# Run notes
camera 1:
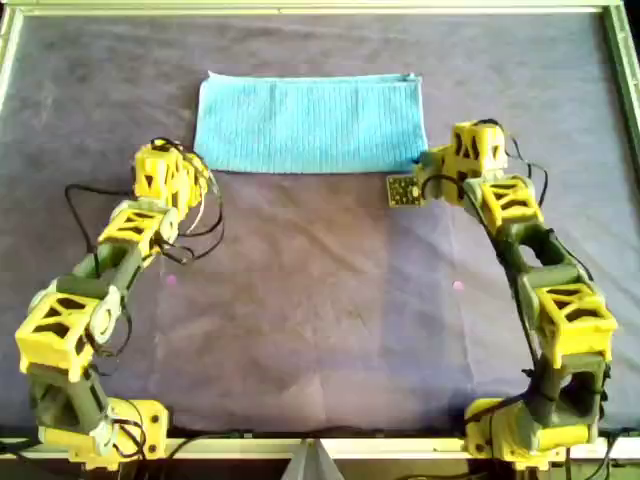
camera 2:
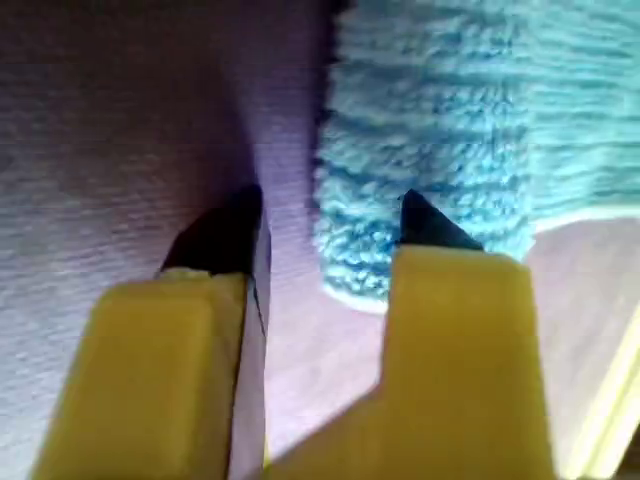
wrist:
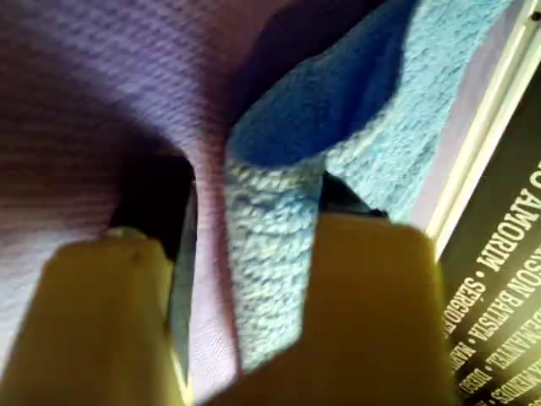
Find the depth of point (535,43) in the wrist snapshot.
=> Approximately 287 millimetres.
